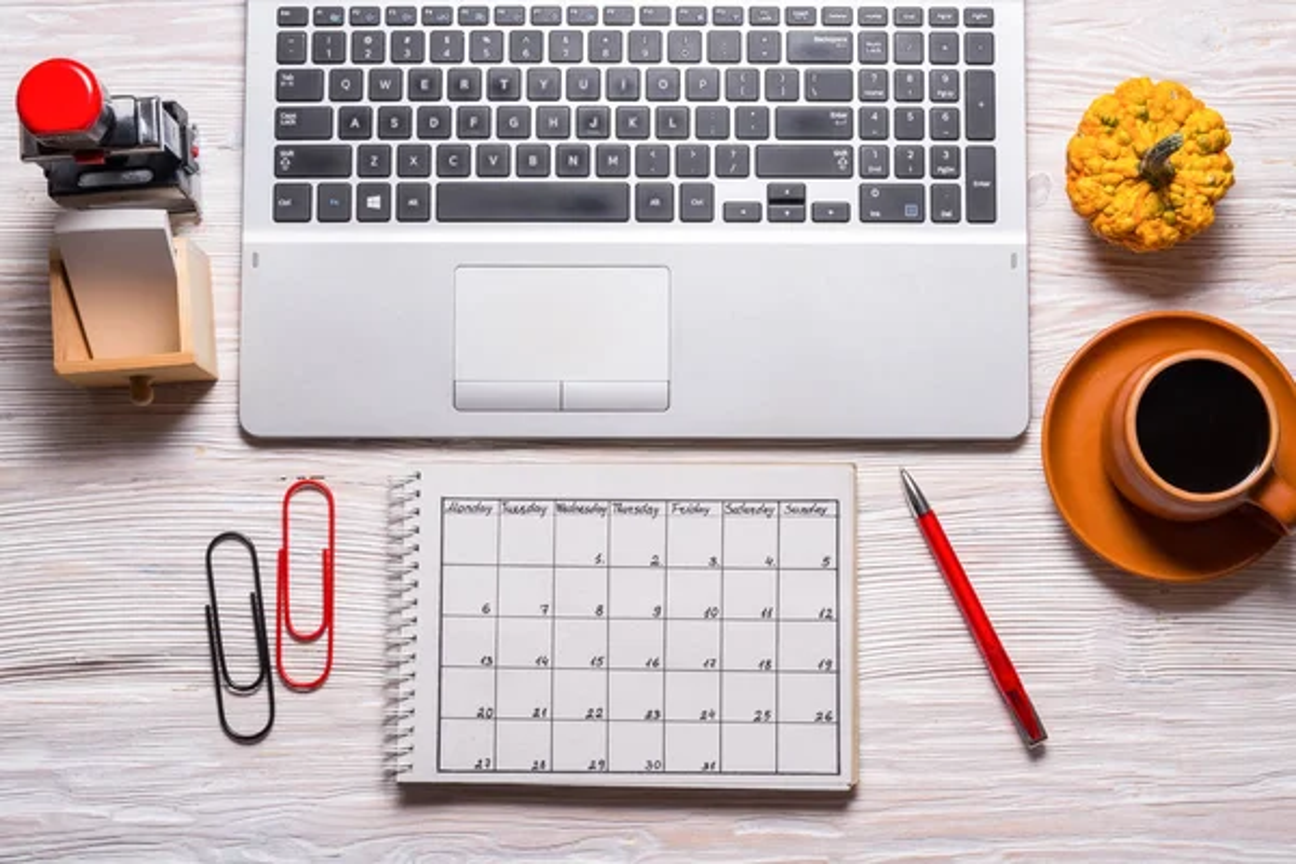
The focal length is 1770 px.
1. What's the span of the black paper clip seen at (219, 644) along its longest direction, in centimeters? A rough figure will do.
10
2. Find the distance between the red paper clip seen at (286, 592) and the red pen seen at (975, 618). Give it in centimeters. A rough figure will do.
32
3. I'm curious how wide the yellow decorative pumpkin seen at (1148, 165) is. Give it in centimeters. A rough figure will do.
8
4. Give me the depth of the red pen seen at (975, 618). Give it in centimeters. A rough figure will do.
83
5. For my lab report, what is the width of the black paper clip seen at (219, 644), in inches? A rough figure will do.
1
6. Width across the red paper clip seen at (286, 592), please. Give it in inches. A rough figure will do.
1
